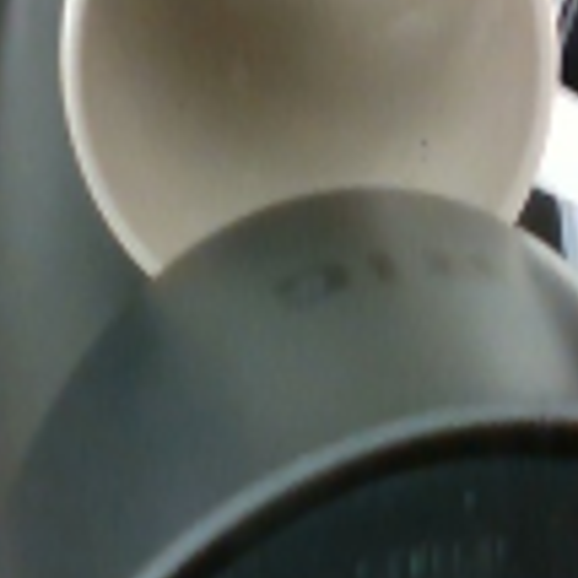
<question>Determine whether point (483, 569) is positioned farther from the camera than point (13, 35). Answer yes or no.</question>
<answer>No.</answer>
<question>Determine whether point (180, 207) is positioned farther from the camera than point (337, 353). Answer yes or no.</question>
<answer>Yes.</answer>
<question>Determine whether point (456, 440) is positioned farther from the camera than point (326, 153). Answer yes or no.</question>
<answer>No.</answer>
